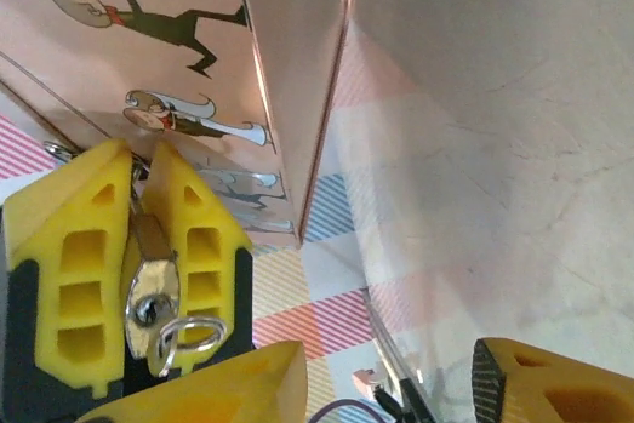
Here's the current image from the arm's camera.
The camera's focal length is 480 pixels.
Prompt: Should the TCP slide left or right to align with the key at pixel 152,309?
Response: Left

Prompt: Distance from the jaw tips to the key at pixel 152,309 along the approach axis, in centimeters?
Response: 2.7 centimeters

